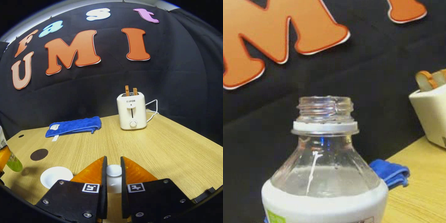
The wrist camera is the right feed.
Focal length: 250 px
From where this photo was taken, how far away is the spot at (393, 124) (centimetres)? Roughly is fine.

66 cm.

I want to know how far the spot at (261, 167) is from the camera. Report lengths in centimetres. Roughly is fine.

58 cm.

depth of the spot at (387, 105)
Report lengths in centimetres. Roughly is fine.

66 cm.

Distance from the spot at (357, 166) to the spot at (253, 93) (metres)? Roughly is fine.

0.54 m.

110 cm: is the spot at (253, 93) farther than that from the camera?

No.

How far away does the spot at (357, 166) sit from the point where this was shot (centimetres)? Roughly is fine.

10 cm.

